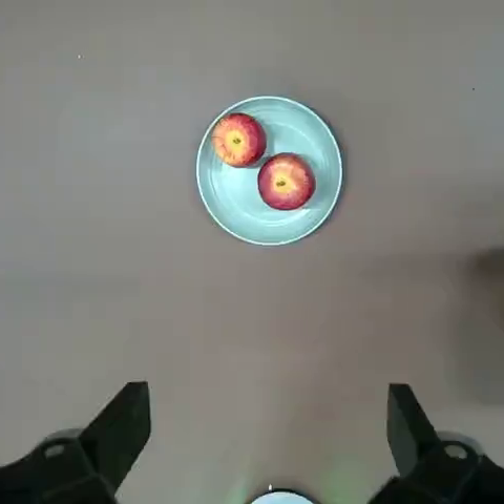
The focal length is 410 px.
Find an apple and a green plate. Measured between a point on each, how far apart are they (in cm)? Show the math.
Apple: at (287, 184), depth ≈ 51.5 cm
Green plate: at (294, 130), depth ≈ 55.2 cm
Offset in the image plane ≈ 8.0 cm
Depth offset = 55.2 - 51.5 = 3.7 cm
Straight-line distance = sqrt(offset in the image plane^2 + depth offset^2) = sqrt(8.0^2 + 3.7^2) = 8.8 cm
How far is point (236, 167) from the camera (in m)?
0.537
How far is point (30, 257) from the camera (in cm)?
64.4
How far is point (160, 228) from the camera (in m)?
0.613
